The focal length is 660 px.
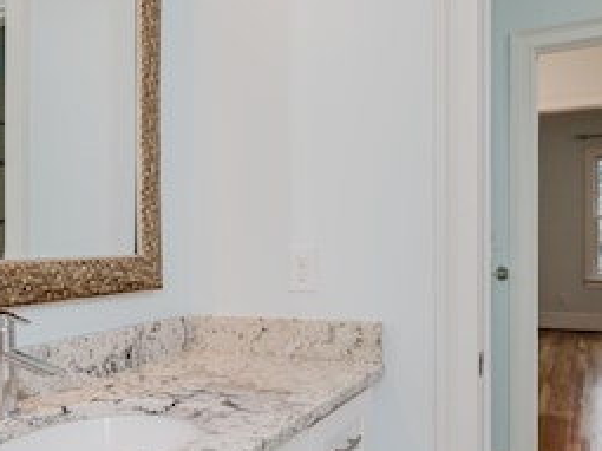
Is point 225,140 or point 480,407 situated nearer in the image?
point 480,407

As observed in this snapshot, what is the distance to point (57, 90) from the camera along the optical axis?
139 centimetres

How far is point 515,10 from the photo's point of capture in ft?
10.1

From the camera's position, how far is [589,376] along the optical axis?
5673 millimetres

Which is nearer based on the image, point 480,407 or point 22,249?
point 22,249

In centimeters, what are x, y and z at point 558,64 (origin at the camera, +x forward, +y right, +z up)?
(563, 201, 126)

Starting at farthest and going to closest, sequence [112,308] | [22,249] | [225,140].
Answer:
[225,140] → [112,308] → [22,249]

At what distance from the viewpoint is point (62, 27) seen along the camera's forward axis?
4.65 ft

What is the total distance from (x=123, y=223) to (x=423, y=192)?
714 mm

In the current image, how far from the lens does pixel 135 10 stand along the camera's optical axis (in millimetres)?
1641

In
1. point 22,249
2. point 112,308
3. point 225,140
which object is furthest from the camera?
point 225,140

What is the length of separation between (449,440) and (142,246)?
0.86 m

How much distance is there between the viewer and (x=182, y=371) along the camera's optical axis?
1.50 m

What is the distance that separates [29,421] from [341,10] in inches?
46.9

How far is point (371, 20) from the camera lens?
1.65 metres

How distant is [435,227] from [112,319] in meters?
0.78

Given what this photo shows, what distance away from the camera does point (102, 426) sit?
3.90ft

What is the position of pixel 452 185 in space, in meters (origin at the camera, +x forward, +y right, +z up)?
(1.55, 0.33, 0.08)

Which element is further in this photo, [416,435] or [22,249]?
[416,435]

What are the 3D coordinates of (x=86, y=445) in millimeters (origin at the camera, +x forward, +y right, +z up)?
(1168, -401, -409)

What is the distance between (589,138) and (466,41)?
23.6 ft

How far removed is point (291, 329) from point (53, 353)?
24.3 inches

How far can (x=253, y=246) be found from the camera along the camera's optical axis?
1755 millimetres
